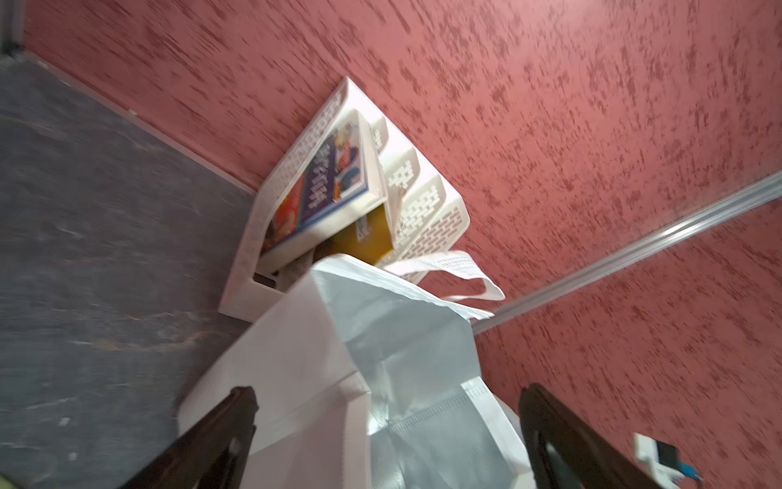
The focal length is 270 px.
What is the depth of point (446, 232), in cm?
58.6
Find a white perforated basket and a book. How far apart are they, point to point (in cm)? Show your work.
White perforated basket: pixel (253, 298), depth ≈ 36.1 cm
Book: pixel (340, 189), depth ≈ 36.0 cm
Difference in the image plane ≈ 17.6 cm
Depth difference = 36.1 − 36.0 = 0.1 cm
Straight-line distance = √(difference in the image plane² + depth difference²) = √(17.6² + 0.1²) = 17.6 cm
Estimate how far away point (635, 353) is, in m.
0.691
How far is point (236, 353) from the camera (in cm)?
24.3
